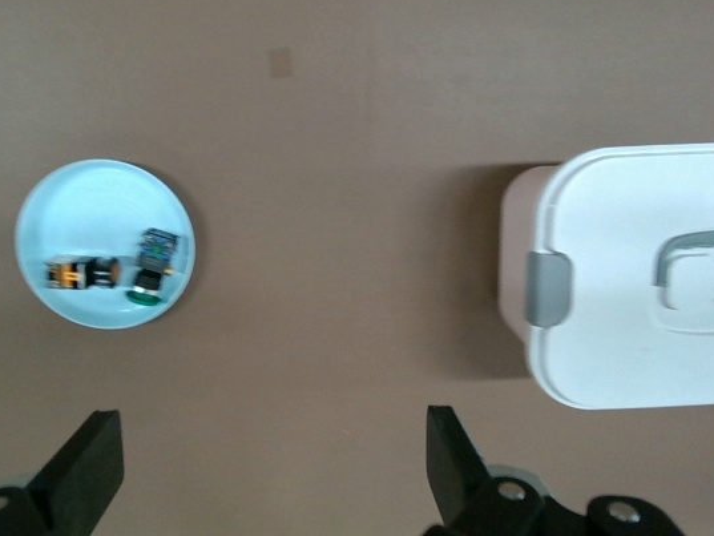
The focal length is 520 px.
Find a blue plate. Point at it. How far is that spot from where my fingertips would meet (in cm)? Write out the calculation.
Where the fingertips would meet: at (278, 417), depth ≈ 16.4 cm
Blue plate: at (93, 206), depth ≈ 55.2 cm
Ahead = object depth - fingertip depth = 55.2 - 16.4 = 38.8 cm
Right of the fingertips ≈ -22.3 cm
Down from the fingertips ≈ -7.9 cm
Total distance = sqrt(ahead^2 + right^2 + down^2) = sqrt(38.8^2 + (-22.3)^2 + (-7.9)^2) = 45.4 cm
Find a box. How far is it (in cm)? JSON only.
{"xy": [638, 283], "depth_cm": 43.5}
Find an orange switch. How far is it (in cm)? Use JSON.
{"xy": [79, 275], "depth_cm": 52.6}
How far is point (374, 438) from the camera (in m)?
0.613
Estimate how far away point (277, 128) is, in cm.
55.0
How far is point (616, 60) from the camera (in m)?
0.558
